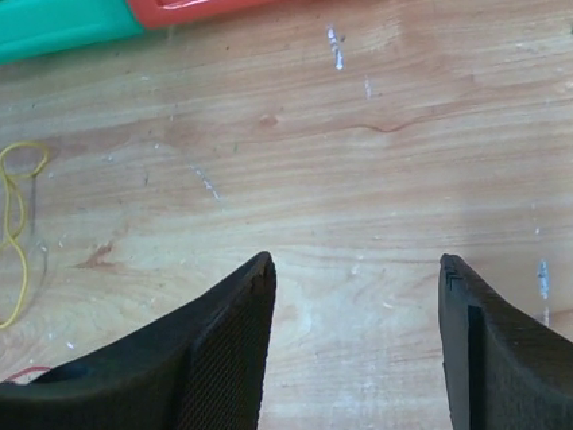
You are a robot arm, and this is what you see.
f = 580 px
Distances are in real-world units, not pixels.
What is the distance between the spot at 410,359 and the spot at 379,139, measured point to point?
Answer: 0.094 m
how far apart the spot at 14,186 and the spot at 366,278
Answer: 0.215 m
I need to know which of the spot at 379,139 and the spot at 14,186 is farther from the camera.
Answer: the spot at 14,186
Distance of the spot at 449,20 from the lens?
Answer: 0.247 m
From the camera's point of view, is the spot at 144,178 more than 0.1 m away? (Y/N)
Answer: Y
How far does the spot at 410,359 lie from the point of view of this shot?
Answer: 0.229 m
